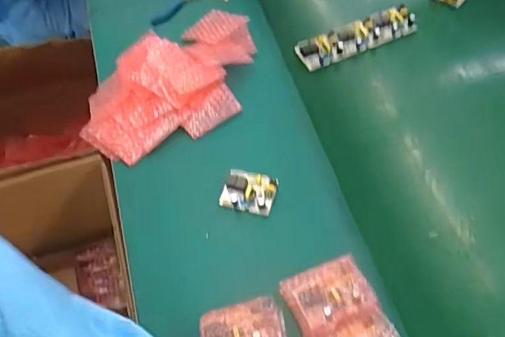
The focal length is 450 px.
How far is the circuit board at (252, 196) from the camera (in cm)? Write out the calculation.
Edges: (223, 186), (275, 198)
Physical span ≈ 8.5 cm
Span in pixels = √((275 − 223)² + (198 − 186)²) = 53 px
Depth = focal length × physical span / span in pixels = 450 × 8.5 / 53 = 72.2 cm
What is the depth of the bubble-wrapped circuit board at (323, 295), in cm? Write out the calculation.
Edges: (291, 311), (366, 279)
Physical span ≈ 10.7 cm
Span in pixels = √((366 − 291)² + (311 − 279)²) = 82 px
Depth = focal length × physical span / span in pixels = 450 × 10.7 / 82 = 58.7 cm
